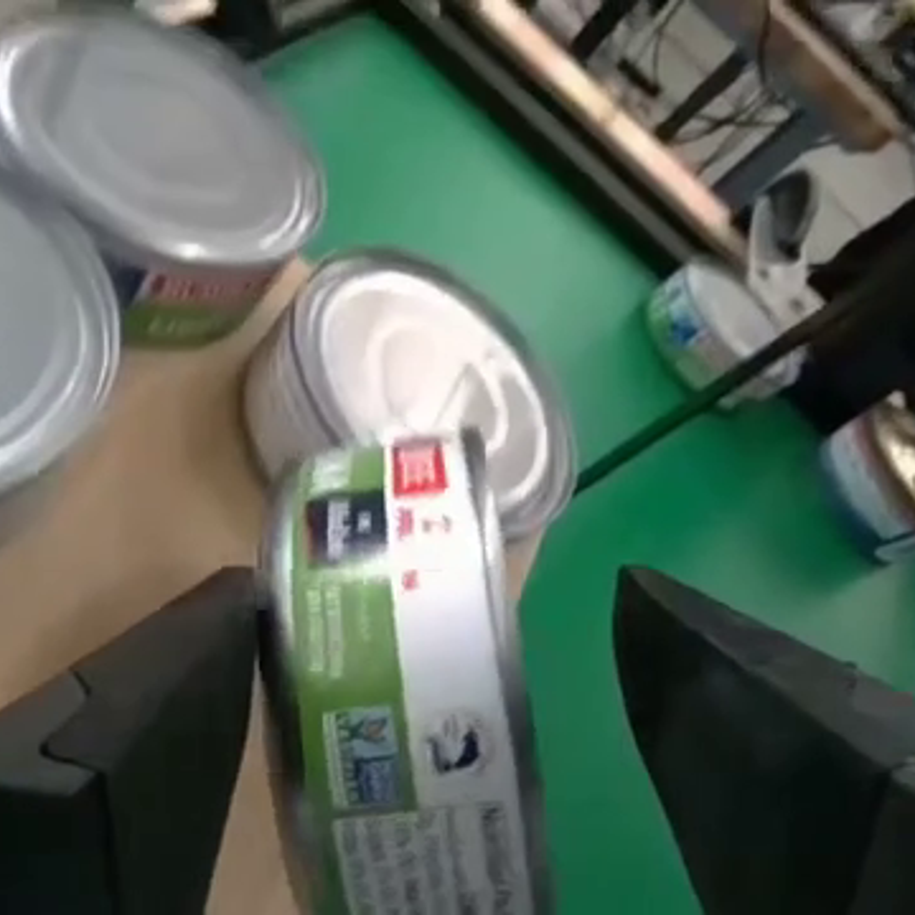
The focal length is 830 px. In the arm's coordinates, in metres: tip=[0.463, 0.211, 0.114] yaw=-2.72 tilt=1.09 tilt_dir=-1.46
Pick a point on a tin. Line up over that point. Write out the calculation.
Tin: at (402, 667)
Spot straight below the gripper: (445, 608)
Error right in the image ≈ -0.013 m
Error up in the image ≈ -0.015 m
Image right, in the arm's axes = (cos(yaw), sin(yaw)) = (cos(-2.72), sin(-2.72)) = (-0.912, -0.409)
Image up, in the arm's axes = (-sin(yaw), cos(yaw)) = (0.409, -0.912)
Move = error right × image right + error up × image up = -0.013 × (-0.912, -0.409) + (-0.015) × (0.409, -0.912) = (0.006, 0.019) m
Target = tip + move = (0.463, 0.211) + (0.006, 0.019) = (0.469, 0.230) m
Length of the move = √(0.006² + 0.019²) = 0.01992 m
Lined up before moving (within 0.02 m)? 0.01992 < 0.02, so yes
